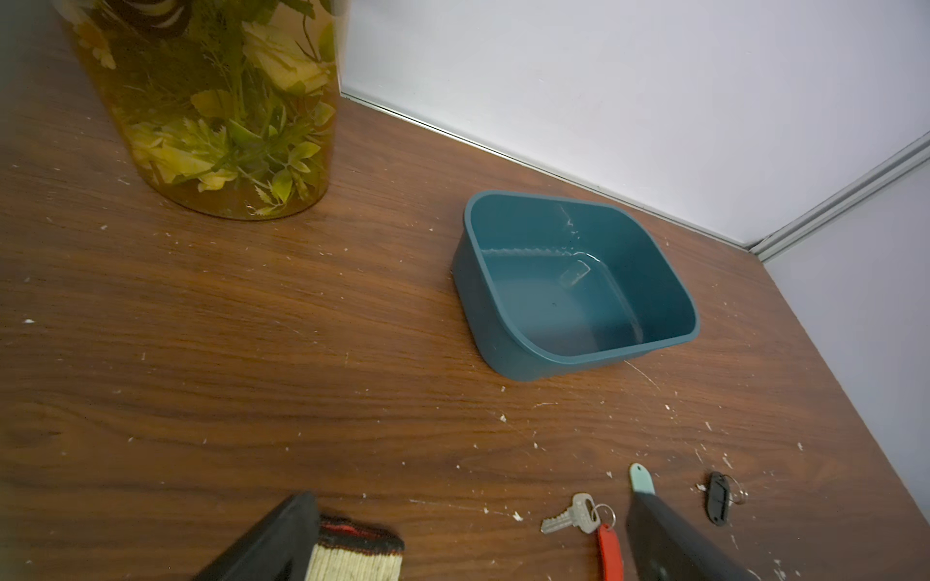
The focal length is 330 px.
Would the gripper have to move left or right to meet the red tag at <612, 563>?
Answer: right
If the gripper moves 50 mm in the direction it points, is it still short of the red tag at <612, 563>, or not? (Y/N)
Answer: Y
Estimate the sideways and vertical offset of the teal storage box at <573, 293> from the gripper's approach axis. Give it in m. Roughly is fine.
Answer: 0.13 m right and 0.06 m down
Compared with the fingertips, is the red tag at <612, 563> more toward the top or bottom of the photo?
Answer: bottom
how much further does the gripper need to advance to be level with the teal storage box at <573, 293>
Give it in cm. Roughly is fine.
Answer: 28 cm
